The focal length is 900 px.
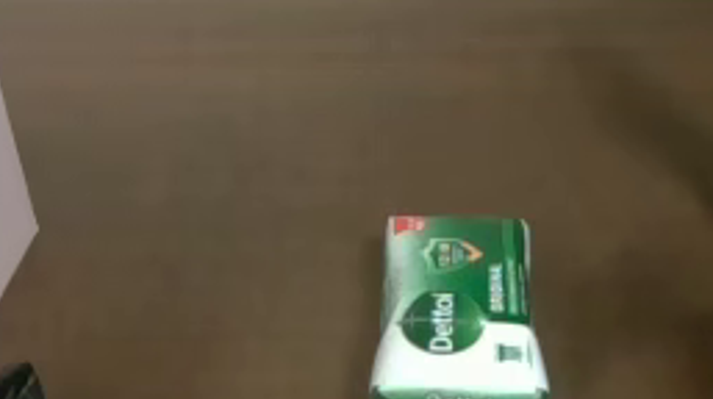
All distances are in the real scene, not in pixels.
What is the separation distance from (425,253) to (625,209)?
119mm

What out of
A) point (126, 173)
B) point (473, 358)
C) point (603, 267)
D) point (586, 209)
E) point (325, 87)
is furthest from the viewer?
point (325, 87)

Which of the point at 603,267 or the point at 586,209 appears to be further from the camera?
the point at 586,209

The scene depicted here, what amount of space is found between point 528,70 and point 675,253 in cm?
17.1

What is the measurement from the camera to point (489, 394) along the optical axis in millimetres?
291

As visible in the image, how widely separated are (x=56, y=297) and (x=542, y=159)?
0.222 metres

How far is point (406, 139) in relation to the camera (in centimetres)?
45.6

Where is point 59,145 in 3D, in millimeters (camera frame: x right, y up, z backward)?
(-142, 28, -463)

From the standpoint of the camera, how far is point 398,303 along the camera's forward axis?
317 mm

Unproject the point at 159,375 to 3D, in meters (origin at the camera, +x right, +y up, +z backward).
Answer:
(-0.067, -0.060, -0.338)

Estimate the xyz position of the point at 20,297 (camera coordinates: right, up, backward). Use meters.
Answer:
(-0.127, -0.036, -0.374)

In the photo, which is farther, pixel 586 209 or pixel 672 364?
pixel 586 209

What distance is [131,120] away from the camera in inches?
18.90

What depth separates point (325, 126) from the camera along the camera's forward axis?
0.469 meters

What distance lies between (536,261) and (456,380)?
0.323ft

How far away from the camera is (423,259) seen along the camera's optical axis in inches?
13.06

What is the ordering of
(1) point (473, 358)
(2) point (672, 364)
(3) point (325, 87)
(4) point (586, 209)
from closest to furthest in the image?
(1) point (473, 358) → (2) point (672, 364) → (4) point (586, 209) → (3) point (325, 87)

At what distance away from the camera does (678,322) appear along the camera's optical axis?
1.127 feet

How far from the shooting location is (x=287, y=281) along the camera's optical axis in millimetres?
375

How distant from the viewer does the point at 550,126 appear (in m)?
0.461

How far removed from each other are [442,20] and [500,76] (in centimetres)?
8.3

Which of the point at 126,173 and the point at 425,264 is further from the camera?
the point at 126,173

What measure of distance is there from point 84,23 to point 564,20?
0.989ft
